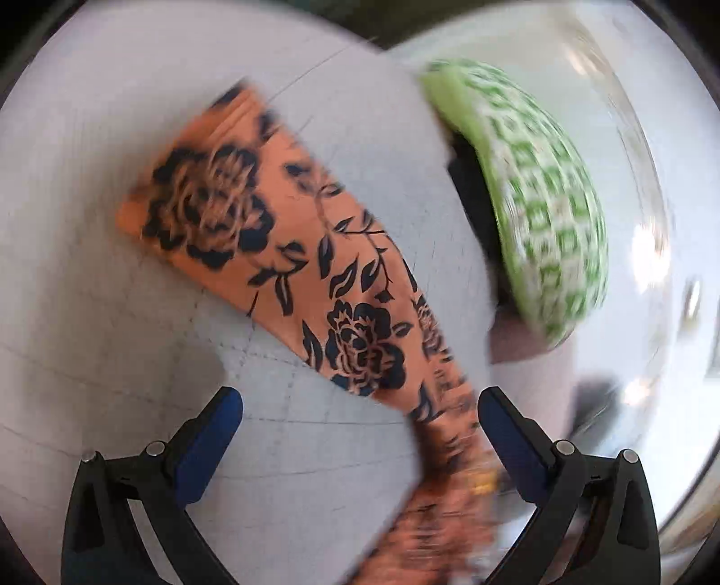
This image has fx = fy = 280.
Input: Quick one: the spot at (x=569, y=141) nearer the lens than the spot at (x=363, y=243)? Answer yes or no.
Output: no
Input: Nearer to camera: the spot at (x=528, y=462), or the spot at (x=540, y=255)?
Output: the spot at (x=528, y=462)
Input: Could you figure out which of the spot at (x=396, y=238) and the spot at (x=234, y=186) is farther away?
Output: the spot at (x=396, y=238)
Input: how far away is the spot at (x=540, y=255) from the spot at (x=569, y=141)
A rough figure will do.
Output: 21 centimeters
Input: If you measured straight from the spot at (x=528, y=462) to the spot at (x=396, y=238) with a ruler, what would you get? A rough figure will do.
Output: 21 centimeters
